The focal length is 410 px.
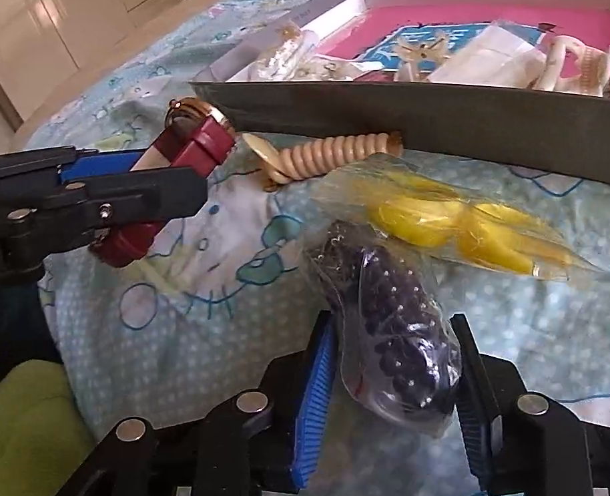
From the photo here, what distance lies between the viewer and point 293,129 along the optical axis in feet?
0.754

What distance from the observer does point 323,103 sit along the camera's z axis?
19.5cm

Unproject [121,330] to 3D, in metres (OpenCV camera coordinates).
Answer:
(-0.099, 0.044, 0.199)

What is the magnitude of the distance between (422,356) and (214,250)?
0.136 meters

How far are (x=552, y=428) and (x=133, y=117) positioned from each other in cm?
41.6

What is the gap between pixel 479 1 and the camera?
286 mm

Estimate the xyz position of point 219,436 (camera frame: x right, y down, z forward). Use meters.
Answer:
(-0.018, 0.037, 0.074)

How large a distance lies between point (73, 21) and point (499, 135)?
229.1 cm

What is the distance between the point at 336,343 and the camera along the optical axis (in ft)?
0.374

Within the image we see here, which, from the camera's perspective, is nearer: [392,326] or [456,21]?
[392,326]

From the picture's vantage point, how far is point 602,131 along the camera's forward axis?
0.372 feet

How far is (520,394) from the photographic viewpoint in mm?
76

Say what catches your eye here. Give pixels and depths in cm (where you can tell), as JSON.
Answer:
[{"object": "cream spiral hair tie", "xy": [336, 156]}, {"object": "box", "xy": [462, 119], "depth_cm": 15.2}]

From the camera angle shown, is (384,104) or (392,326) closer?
(392,326)

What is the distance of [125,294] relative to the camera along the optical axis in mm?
214

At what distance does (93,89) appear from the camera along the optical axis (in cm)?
59.8

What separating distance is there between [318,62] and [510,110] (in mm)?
164

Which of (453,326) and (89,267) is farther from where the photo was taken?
(89,267)
